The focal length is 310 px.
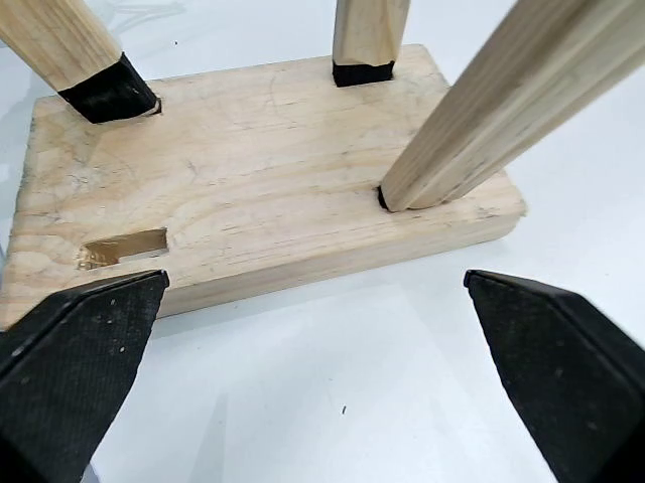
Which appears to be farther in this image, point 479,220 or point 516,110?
point 479,220

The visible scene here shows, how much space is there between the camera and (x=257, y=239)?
135mm

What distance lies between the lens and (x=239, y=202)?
0.143 meters

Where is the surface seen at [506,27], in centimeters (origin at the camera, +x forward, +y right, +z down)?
(7.1, 4.4, -5.5)

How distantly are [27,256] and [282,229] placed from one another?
4.24 inches

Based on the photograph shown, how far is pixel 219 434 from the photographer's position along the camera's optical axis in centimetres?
13.0

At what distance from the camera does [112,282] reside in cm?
7.6

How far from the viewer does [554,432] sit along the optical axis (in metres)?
0.061

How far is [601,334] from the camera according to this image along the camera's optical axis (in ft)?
0.180

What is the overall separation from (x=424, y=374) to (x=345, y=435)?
0.146 ft

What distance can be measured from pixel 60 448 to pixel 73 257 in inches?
3.87

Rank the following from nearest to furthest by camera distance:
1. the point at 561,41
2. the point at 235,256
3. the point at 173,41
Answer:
the point at 561,41, the point at 235,256, the point at 173,41

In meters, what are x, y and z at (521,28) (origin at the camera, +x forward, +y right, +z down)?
(0.068, 0.045, -0.052)

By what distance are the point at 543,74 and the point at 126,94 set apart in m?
0.178

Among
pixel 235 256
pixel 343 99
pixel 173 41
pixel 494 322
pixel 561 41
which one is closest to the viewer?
pixel 561 41

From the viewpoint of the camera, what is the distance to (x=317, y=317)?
151mm

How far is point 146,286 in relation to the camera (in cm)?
8.7

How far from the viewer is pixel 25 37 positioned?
12.6 centimetres

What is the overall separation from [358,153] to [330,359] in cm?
10.4

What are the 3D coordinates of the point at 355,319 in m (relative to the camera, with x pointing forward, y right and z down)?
(0.151, 0.018, 0.029)

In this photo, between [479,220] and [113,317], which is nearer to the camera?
[113,317]

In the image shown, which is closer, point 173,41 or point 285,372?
point 285,372

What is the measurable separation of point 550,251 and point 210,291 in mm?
177
